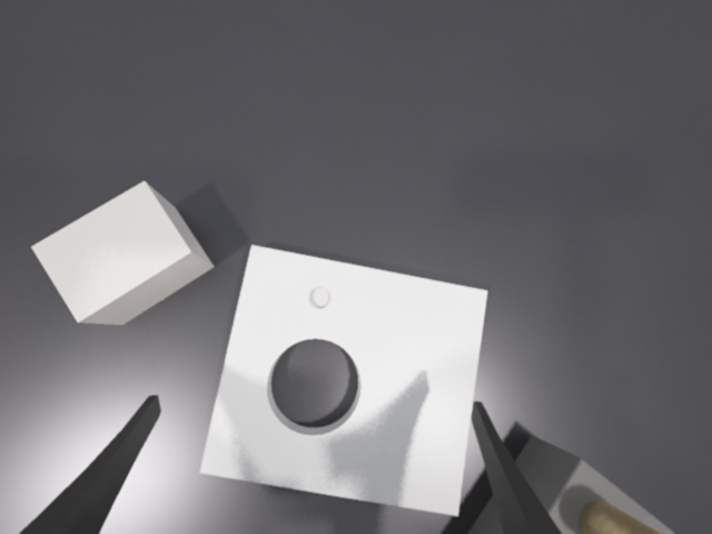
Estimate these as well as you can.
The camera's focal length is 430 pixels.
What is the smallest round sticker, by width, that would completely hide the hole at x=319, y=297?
0.8cm.
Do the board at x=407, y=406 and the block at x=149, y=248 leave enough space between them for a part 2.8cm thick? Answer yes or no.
No.
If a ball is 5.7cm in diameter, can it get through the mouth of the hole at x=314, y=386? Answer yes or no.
No.
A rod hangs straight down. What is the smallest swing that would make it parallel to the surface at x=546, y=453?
0°.
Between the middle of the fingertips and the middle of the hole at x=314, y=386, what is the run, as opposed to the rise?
0.3cm.
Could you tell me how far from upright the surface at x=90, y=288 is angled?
90°.
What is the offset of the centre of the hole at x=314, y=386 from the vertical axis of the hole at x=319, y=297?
3.2cm.
